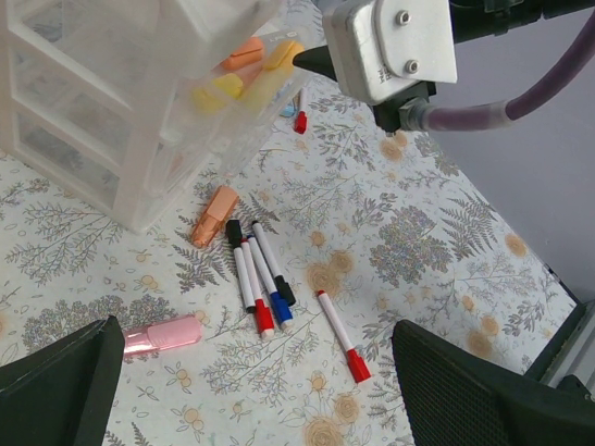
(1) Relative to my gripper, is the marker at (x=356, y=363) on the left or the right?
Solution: right
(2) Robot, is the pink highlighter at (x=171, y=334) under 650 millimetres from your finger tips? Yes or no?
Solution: yes
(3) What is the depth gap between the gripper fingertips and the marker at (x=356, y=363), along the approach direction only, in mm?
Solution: 151 millimetres
